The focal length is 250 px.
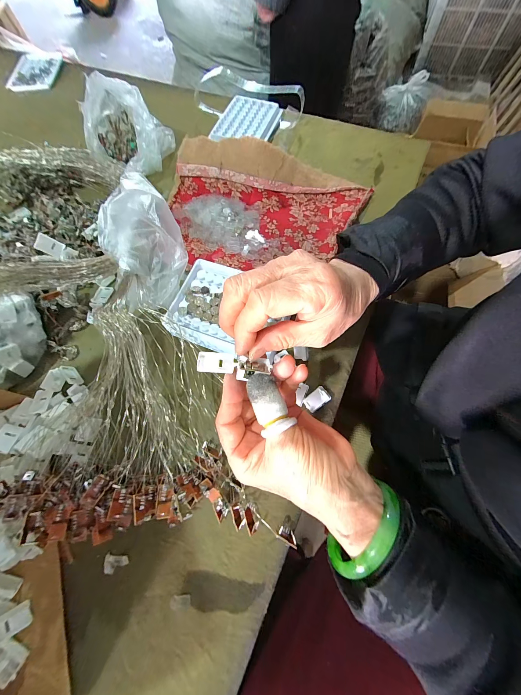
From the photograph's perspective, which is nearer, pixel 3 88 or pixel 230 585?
pixel 230 585

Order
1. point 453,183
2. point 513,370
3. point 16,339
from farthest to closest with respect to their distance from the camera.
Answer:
1. point 16,339
2. point 453,183
3. point 513,370

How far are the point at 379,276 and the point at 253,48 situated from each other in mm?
1471

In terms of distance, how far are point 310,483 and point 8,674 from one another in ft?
0.89

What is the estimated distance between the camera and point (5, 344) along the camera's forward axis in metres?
0.27

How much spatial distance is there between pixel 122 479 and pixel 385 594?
8.44 inches

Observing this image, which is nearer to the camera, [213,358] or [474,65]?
[213,358]

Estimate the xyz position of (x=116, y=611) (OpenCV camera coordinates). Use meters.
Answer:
(-0.125, 0.229, 0.222)

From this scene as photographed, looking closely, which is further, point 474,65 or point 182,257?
point 474,65

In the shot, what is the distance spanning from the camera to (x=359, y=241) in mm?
239

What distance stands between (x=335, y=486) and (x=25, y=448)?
287 millimetres

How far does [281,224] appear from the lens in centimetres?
35.6

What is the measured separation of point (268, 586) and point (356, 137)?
2.036 feet

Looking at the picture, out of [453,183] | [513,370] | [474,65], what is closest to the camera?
[513,370]

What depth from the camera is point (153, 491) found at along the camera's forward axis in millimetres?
225

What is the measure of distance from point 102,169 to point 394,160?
1.475 feet

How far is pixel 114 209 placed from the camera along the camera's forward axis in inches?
10.92

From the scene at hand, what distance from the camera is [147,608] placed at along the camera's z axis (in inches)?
8.74

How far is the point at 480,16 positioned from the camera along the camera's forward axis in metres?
1.53

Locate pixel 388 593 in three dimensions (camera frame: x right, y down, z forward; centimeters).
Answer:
(8.4, 16.1, 16.7)

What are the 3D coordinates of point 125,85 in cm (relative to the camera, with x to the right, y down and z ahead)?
(-19.9, -38.8, 37.7)

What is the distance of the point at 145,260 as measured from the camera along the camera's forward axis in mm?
309

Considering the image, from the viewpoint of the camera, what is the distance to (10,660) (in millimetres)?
195
